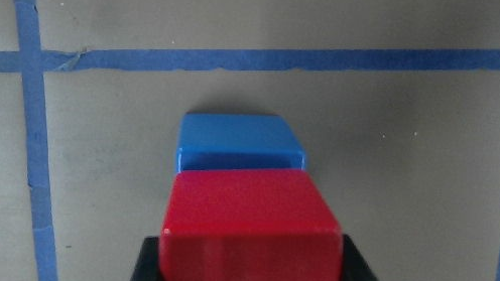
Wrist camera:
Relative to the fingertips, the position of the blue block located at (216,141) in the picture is higher.
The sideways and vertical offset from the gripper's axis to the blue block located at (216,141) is 10 millimeters to the left and 35 millimeters up.
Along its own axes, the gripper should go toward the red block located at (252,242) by 0 millimeters to the right and 18 millimeters up.
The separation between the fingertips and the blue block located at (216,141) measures 46 millimeters.
